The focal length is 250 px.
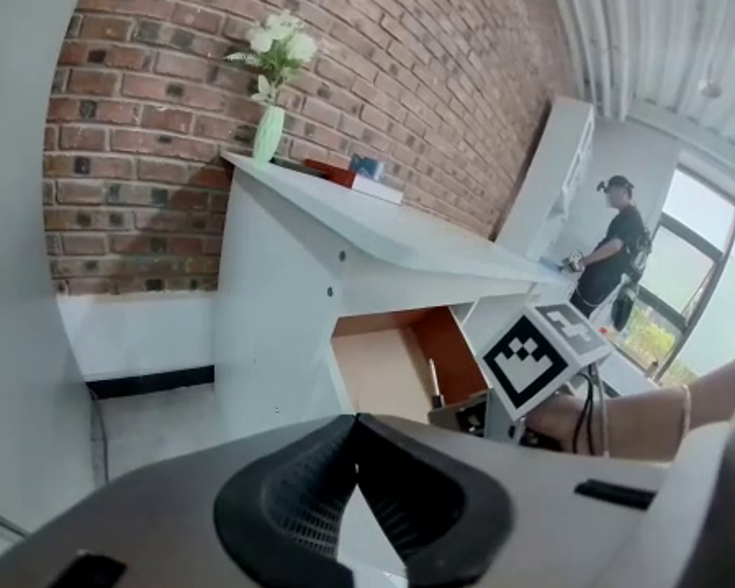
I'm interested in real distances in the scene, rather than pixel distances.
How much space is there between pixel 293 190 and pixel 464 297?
0.960 ft

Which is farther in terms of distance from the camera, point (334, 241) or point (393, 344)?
point (393, 344)

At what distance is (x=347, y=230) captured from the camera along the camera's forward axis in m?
0.14

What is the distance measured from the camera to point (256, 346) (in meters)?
0.34

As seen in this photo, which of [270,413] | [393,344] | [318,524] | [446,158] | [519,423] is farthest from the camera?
[446,158]

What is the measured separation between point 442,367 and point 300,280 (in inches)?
13.11

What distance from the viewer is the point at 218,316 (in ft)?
1.91

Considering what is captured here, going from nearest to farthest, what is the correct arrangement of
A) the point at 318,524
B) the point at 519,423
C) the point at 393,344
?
1. the point at 318,524
2. the point at 519,423
3. the point at 393,344

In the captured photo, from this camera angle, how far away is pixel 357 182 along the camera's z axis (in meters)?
0.48

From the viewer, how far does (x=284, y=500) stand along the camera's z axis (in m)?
0.06

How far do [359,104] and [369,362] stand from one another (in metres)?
0.70

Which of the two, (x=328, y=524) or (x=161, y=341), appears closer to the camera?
(x=328, y=524)

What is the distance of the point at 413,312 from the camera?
46.3 cm

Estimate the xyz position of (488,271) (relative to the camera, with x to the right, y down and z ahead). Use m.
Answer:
(0.111, -0.021, 0.214)

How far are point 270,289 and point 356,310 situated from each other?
0.432 ft

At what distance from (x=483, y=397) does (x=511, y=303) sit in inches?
28.77

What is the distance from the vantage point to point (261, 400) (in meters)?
0.35

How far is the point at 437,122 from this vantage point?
0.83 m

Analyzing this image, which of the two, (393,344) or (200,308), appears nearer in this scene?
(393,344)

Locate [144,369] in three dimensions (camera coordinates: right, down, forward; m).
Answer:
(-0.661, 0.220, 0.560)

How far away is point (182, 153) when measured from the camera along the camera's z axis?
422mm

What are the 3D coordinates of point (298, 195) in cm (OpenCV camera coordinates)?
(-5.3, -7.8, 18.3)

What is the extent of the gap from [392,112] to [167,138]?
2.090 feet
